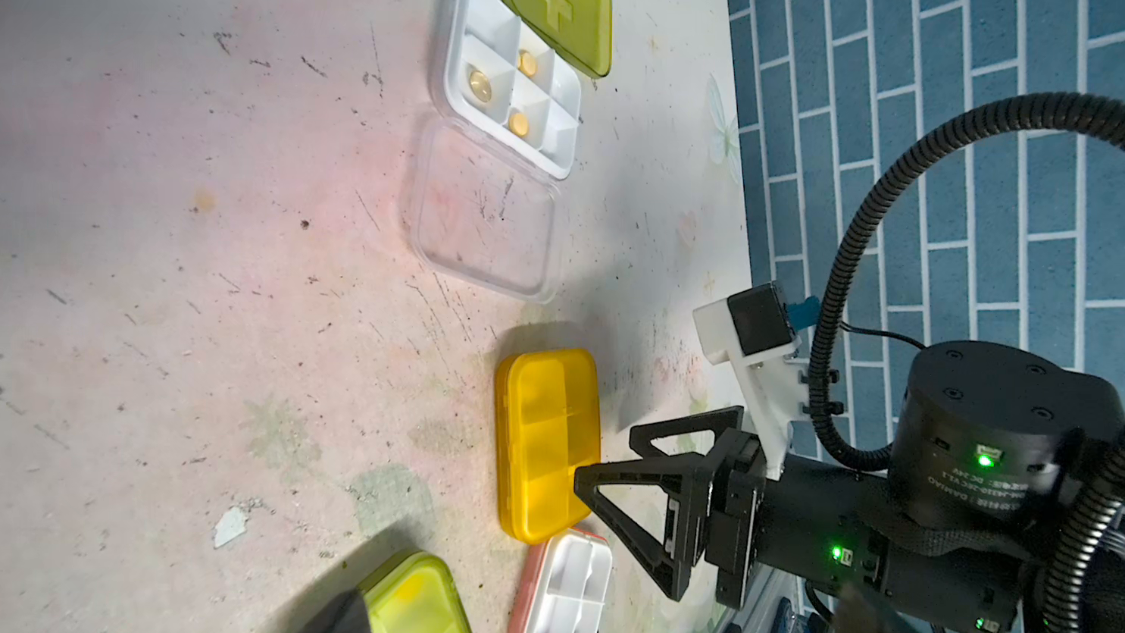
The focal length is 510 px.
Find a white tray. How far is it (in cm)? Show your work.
Pixel: (489, 32)
Endpoints: (450, 29), (575, 148)
Apparent size = sqrt((575 - 450)**2 + (148 - 29)**2) = 173 px
True size ~ 9.0 cm
Depth = focal length * true size / apparent size = 510 * 9.0 / 173 = 26.5 cm
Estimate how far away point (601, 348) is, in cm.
35.6
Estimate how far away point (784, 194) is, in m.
0.63
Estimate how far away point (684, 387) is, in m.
0.46
